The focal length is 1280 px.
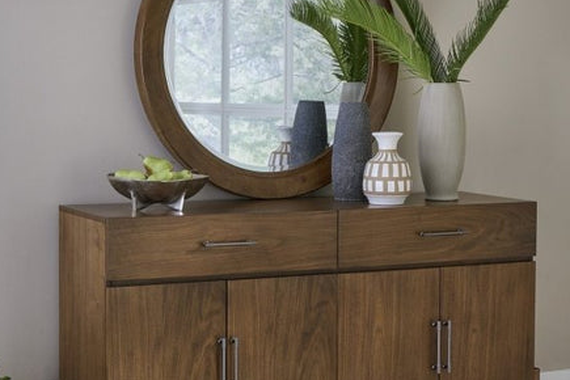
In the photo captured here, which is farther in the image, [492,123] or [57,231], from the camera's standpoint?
[492,123]

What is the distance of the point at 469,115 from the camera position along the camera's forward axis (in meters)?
4.54

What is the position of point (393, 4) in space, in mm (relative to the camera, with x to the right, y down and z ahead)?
(368, -628, 4351)

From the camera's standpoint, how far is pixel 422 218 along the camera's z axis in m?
3.89

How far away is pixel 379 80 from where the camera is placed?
169 inches

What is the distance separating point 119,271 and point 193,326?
275 millimetres

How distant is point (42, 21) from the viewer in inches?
151

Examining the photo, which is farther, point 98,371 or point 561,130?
point 561,130

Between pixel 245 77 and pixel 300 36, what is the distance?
24 cm

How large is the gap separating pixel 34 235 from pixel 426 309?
122 cm

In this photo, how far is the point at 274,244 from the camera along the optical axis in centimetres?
368

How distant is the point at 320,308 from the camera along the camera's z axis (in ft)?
12.3

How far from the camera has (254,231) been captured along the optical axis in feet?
12.0

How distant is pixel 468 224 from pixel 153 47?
1114mm

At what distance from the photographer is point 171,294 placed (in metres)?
3.56

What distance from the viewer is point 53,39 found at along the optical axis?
3.85 m

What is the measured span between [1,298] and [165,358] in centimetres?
60

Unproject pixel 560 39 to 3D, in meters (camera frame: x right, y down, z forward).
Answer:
(1.00, -0.55, 4.69)

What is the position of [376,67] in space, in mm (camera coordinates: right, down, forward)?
(306, -409, 4286)

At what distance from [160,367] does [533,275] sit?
4.18ft

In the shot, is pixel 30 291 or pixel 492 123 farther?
pixel 492 123
